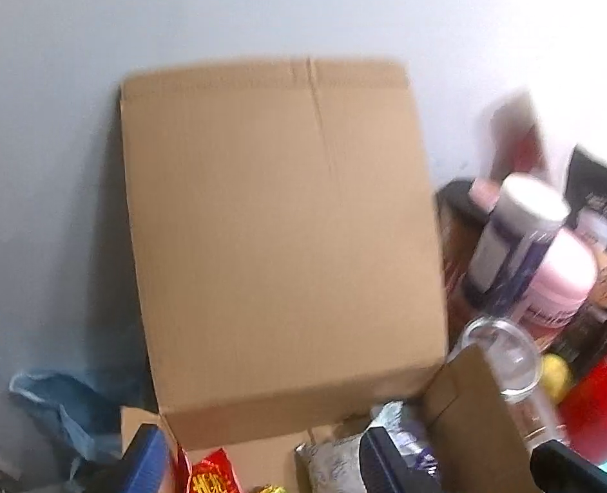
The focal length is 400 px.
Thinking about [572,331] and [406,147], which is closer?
[406,147]

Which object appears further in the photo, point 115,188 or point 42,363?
point 42,363

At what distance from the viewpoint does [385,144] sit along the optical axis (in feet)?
0.958

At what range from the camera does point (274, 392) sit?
26.3cm

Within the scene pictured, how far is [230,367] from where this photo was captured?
25.6 centimetres

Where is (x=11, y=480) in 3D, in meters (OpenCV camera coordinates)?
(-0.626, 0.473, 0.561)

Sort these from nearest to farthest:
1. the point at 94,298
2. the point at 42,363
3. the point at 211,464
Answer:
the point at 211,464 < the point at 94,298 < the point at 42,363

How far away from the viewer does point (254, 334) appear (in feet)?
0.856

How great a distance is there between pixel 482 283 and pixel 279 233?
177 millimetres

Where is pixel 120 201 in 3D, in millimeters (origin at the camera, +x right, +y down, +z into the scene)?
(-156, -44, 316)

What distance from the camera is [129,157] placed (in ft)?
0.820

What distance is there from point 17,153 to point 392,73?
0.309 meters

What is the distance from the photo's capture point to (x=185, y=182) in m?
0.257

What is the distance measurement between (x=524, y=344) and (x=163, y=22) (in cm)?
38.8

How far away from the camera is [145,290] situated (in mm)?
245

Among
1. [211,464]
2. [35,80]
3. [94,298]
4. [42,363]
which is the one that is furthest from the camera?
[42,363]

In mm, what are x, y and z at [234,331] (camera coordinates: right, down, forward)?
(-46, 56, 258)

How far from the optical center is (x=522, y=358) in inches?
11.96

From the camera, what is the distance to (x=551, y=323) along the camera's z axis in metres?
0.349

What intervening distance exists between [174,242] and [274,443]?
7.66 inches

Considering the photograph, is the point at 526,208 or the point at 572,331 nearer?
the point at 526,208

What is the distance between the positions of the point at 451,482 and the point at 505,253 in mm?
198

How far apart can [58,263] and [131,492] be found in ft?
1.086
